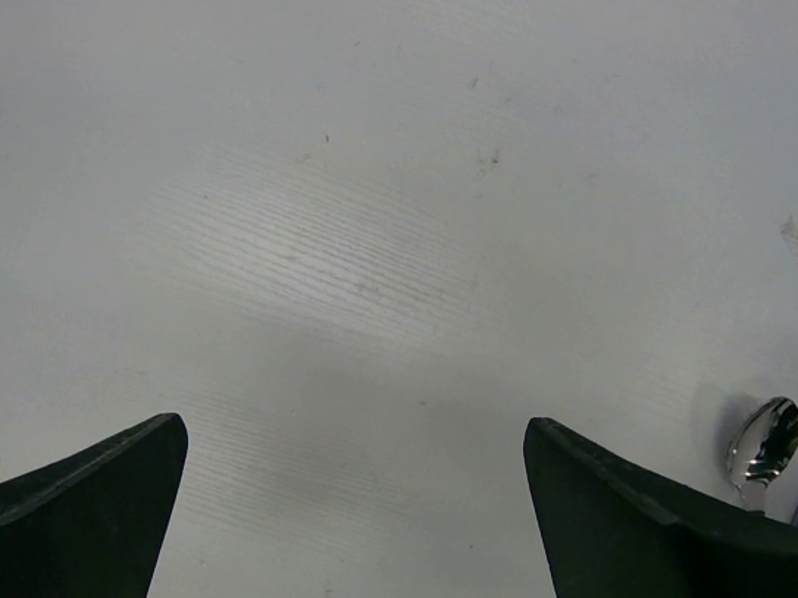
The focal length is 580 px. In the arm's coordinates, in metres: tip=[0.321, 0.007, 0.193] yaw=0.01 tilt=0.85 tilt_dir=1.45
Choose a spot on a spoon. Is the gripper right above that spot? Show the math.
Spoon: at (761, 448)
Where the gripper would land: (322, 378)
Gap right in the image: about 0.255 m
Gap up in the image: about -0.043 m
Image right, in the arm's axes = (cos(yaw), sin(yaw)) = (cos(0.01), sin(0.01)) = (1.000, 0.010)
Image up, in the arm's axes = (-sin(yaw), cos(yaw)) = (-0.010, 1.000)
Move = gap right * image right + gap up * image up = 0.255 * (1.000, 0.010) + (-0.043) * (-0.010, 1.000) = (0.255, -0.040) m
Goal = tip + move = (0.321, 0.007) + (0.255, -0.040) = (0.576, -0.033) m
Distance to move = sqrt(0.255^2 + (-0.040)^2) = 0.258 m
Lined up (within 0.02 m)? 0.258 >= 0.02, so no
